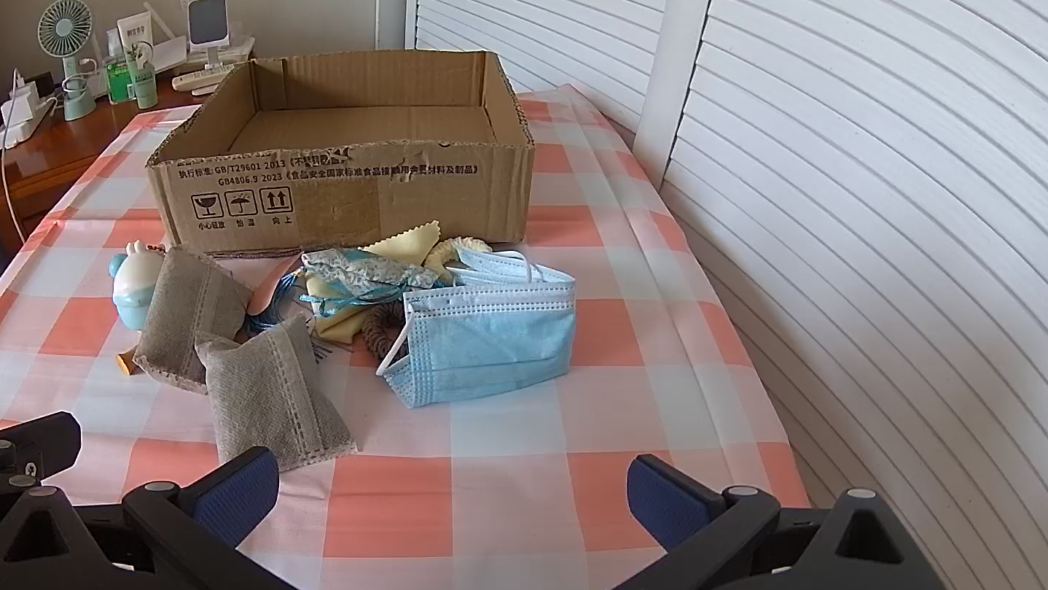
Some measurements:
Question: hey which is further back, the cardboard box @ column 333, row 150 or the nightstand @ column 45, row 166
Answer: the nightstand

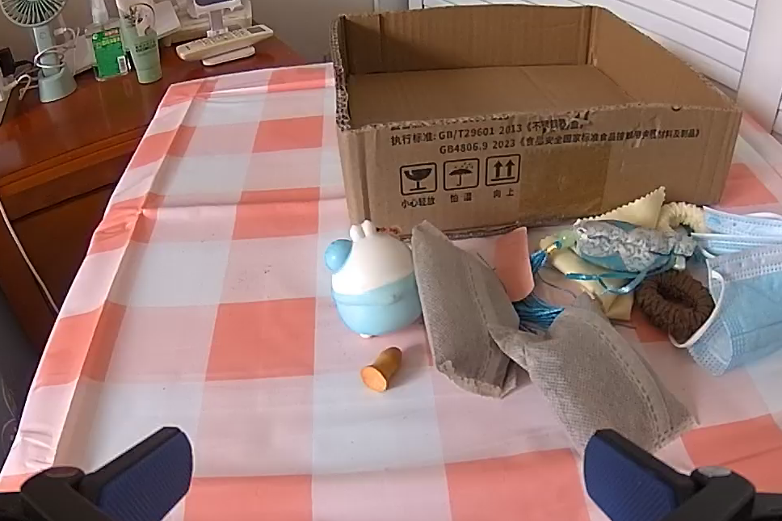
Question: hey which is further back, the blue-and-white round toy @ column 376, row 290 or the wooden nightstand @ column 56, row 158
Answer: the wooden nightstand

